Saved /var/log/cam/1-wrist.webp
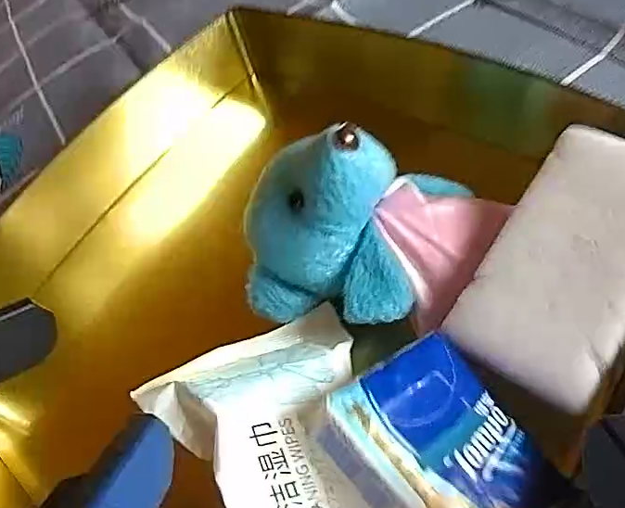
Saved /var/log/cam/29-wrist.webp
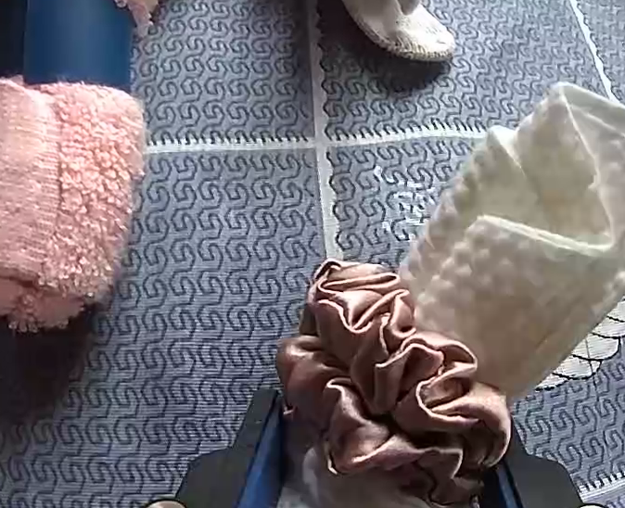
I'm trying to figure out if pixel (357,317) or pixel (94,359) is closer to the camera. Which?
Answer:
Pixel (357,317).
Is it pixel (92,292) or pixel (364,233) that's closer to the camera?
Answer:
Pixel (92,292).
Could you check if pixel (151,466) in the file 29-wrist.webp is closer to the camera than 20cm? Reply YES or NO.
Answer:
YES.
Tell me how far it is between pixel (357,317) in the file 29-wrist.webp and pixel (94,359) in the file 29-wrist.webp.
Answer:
6.8cm.
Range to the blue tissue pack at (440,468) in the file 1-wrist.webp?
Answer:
15.0cm.
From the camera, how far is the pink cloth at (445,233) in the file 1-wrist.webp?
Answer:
21.0cm.
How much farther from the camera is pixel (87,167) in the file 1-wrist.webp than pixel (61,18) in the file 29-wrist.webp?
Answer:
17.9cm.
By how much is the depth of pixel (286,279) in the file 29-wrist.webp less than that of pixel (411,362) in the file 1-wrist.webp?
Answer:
3.3cm.
